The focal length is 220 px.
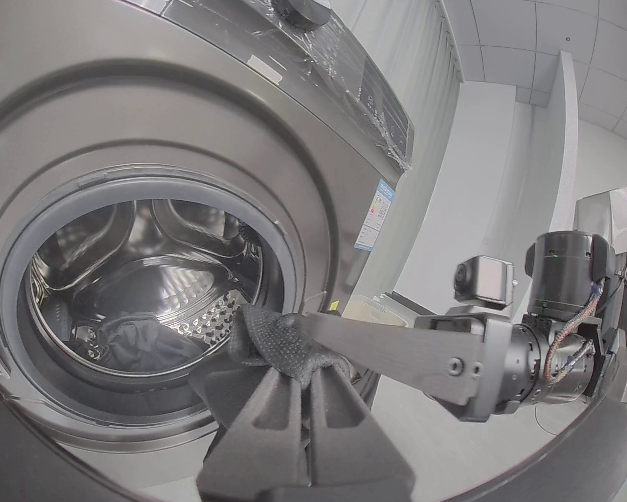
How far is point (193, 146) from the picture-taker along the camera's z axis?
0.447 feet

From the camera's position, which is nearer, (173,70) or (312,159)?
(173,70)

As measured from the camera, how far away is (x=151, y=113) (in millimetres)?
106

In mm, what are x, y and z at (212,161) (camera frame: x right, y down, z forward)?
(-79, -70, 152)

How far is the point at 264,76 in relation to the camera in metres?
0.13

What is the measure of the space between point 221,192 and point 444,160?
2.78 metres

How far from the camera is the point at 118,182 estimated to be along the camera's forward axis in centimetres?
10.5

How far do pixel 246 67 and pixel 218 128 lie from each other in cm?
5.1

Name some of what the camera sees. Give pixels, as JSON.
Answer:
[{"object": "grey door seal", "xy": [6, 288]}]

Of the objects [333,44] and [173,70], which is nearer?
[173,70]

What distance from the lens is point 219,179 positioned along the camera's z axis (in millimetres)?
159

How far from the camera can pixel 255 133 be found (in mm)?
162

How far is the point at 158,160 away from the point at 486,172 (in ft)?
9.26

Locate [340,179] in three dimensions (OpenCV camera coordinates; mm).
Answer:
(31, -81, 242)

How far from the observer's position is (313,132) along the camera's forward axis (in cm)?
18.8

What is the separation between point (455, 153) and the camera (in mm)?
2122

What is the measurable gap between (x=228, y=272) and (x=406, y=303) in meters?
2.35

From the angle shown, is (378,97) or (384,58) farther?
(384,58)
